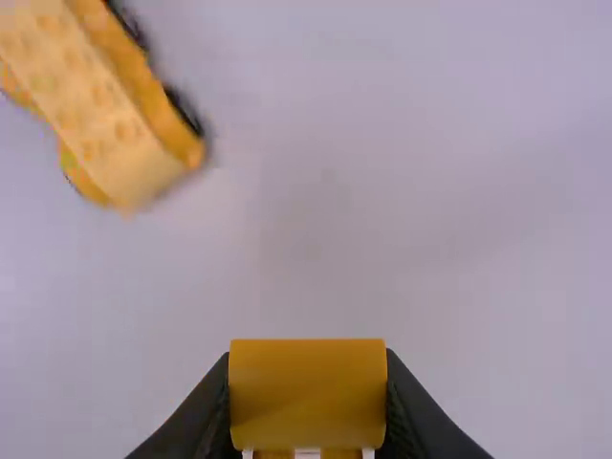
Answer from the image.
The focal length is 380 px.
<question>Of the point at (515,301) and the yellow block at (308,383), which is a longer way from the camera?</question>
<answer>It's the point at (515,301).</answer>
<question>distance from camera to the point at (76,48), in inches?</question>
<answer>Maybe 5.6 inches.</answer>
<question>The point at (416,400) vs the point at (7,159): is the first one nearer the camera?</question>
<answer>Yes</answer>
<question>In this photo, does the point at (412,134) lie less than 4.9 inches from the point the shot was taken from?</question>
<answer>No</answer>
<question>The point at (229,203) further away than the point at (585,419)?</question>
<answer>No</answer>
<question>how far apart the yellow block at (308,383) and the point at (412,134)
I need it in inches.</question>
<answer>roughly 6.1 inches</answer>
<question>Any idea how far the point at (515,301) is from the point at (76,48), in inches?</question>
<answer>That's roughly 9.8 inches.</answer>
